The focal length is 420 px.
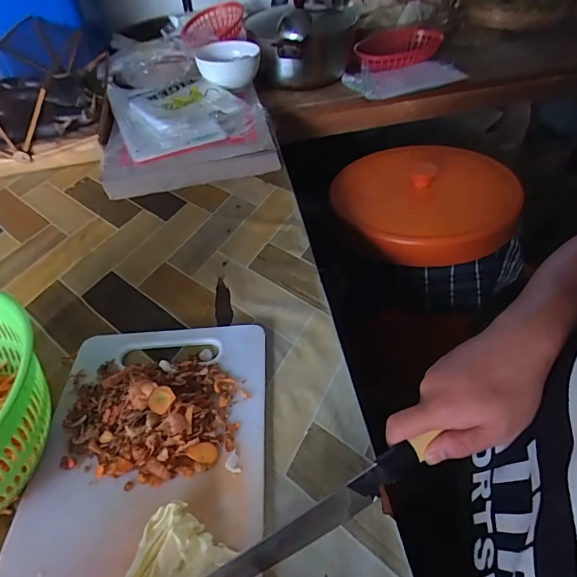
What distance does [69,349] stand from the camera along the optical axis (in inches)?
17.98

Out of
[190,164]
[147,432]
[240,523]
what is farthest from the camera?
[190,164]

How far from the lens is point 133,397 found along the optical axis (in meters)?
0.381

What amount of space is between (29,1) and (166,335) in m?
0.835

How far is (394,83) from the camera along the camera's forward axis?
865mm

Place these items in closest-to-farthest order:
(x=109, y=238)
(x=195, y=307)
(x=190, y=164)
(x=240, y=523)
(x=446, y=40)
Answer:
(x=240, y=523) → (x=195, y=307) → (x=109, y=238) → (x=190, y=164) → (x=446, y=40)

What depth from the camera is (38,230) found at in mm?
611

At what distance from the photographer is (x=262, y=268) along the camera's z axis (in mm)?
524

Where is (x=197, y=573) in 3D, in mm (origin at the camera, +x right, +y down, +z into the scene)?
(-65, 203, 295)

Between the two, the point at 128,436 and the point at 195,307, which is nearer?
the point at 128,436

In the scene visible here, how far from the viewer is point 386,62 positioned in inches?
34.87

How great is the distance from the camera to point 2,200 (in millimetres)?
663

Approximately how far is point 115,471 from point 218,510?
0.317ft

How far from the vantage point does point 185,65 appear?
2.736 feet

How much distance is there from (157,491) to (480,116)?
47.01 inches

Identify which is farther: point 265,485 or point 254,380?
point 254,380

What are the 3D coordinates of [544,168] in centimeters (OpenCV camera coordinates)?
(81.7, -38.2, 132.6)

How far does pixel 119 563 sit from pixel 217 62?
0.790m

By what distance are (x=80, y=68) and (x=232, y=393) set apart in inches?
35.51

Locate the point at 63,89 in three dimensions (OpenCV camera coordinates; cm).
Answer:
(-42.7, -37.8, 78.8)

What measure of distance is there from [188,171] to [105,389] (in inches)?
15.15

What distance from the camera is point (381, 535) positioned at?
0.314 meters

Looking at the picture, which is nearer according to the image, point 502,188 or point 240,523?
point 240,523
